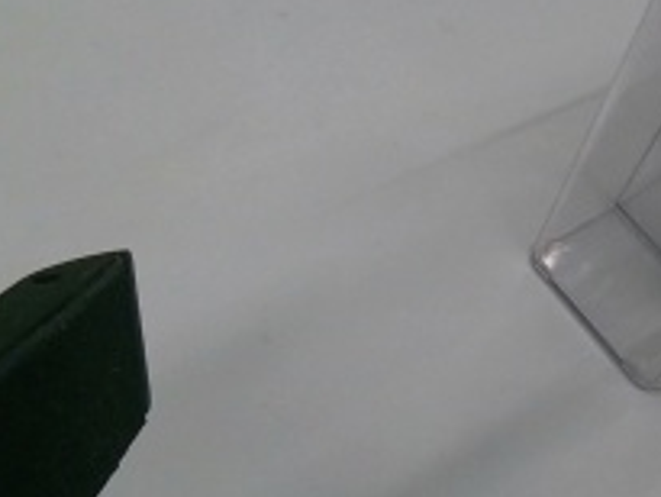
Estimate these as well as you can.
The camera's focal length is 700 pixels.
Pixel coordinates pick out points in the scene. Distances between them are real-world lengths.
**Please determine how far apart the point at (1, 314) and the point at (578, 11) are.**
~27.5 cm

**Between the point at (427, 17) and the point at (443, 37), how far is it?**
~1.2 cm

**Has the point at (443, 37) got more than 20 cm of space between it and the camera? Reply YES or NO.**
YES

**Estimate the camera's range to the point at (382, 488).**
~17.5 cm

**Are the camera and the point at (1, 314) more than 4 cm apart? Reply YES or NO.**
YES

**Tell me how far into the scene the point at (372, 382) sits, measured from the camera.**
~19.2 cm

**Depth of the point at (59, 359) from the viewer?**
~7.8 cm

